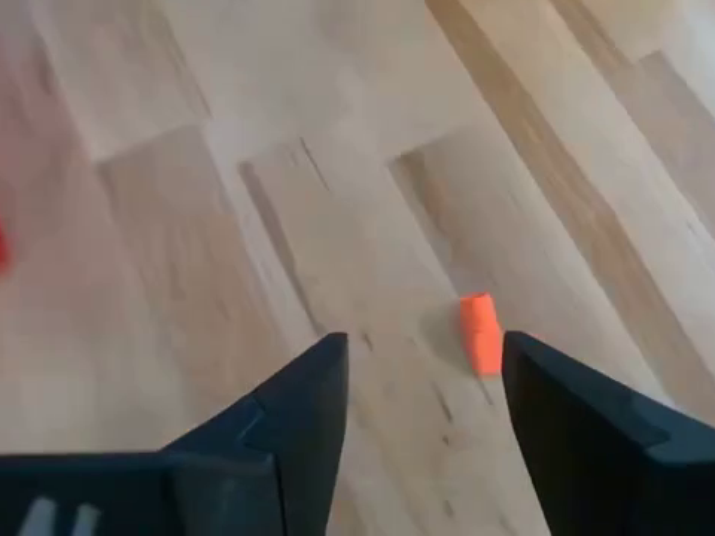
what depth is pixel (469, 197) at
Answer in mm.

163 millimetres, roughly.

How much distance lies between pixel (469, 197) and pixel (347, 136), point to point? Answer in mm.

I'd say 48 millimetres.

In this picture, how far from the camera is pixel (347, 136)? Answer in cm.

Approximately 17.0 centimetres.

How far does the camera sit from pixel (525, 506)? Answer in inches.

5.5 inches or so.

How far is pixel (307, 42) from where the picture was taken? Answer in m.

It's about 0.180 metres away.

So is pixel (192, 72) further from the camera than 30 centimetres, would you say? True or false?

false

